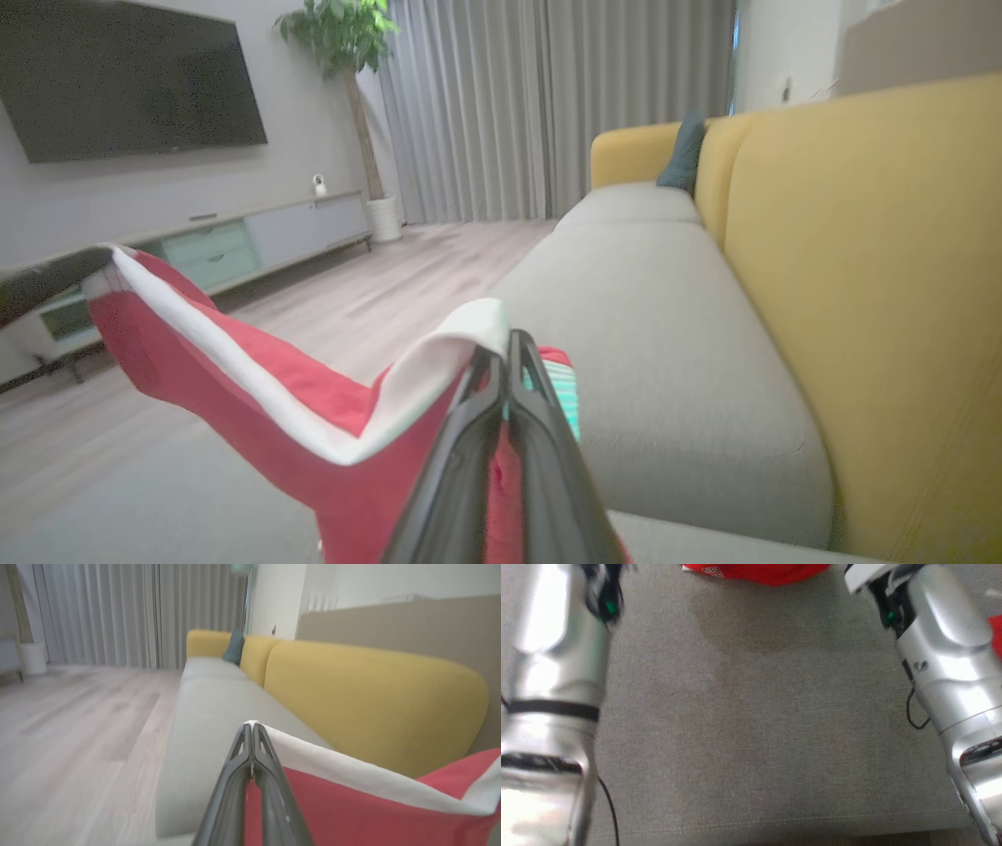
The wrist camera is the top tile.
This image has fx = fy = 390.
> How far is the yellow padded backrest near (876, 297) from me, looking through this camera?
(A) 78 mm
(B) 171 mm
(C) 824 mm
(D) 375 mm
(D) 375 mm
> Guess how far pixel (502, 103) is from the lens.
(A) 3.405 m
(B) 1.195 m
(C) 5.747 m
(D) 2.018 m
(A) 3.405 m
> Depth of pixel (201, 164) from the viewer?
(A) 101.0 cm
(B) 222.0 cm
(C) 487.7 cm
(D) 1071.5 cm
(B) 222.0 cm
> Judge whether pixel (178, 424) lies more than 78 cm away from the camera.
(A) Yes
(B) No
(A) Yes
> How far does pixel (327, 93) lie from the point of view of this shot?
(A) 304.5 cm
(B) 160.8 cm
(A) 304.5 cm
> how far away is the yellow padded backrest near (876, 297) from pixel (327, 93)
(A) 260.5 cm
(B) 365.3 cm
(B) 365.3 cm
